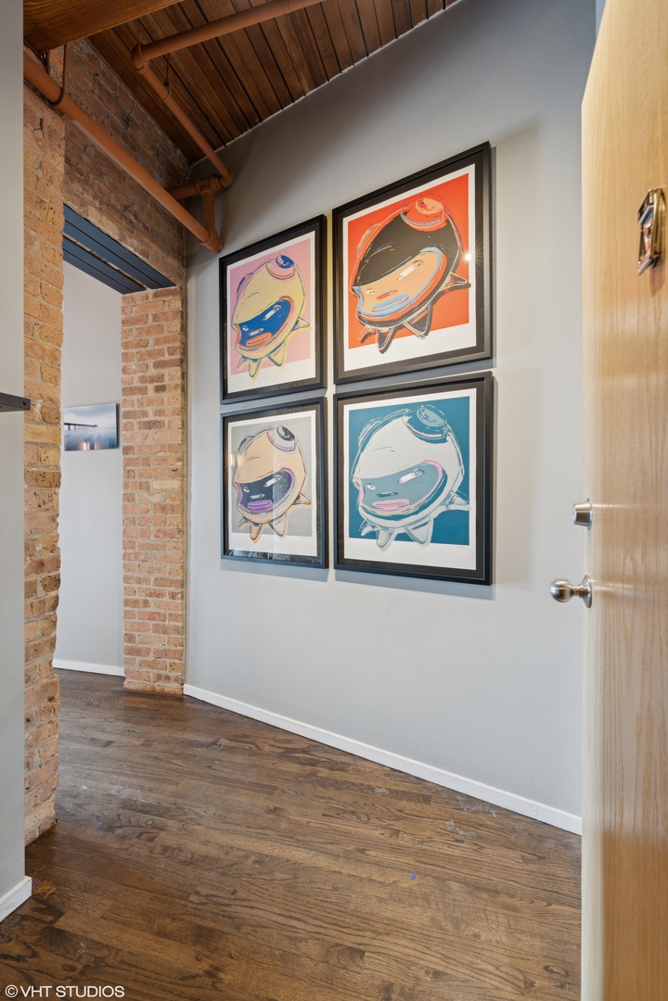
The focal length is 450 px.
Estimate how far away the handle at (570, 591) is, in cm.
95.1
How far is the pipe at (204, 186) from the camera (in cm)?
235.4
